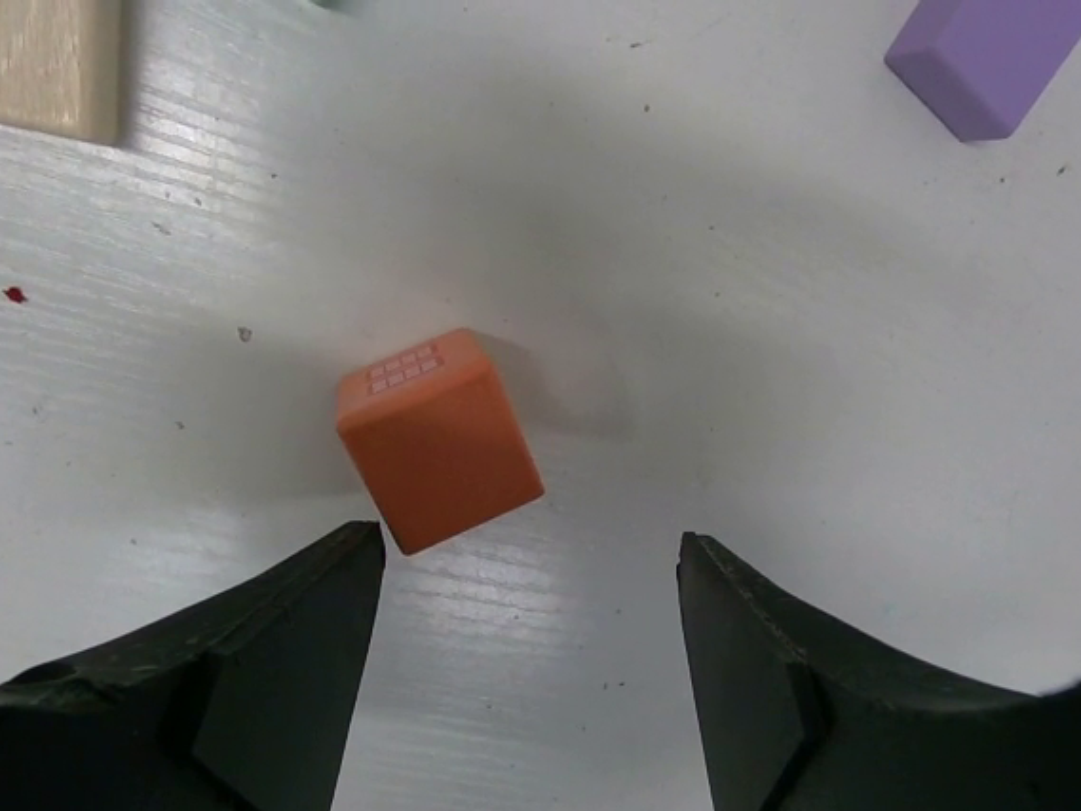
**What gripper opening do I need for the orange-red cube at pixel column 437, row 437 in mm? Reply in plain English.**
From the image, the width of the orange-red cube at pixel column 437, row 437 is estimated at 29 mm.

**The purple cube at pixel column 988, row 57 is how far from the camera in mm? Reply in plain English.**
Seen from the camera, the purple cube at pixel column 988, row 57 lies at a depth of 152 mm.

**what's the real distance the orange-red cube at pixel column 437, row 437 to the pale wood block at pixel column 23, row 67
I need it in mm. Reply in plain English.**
Measured point to point, the orange-red cube at pixel column 437, row 437 and the pale wood block are 84 mm apart.

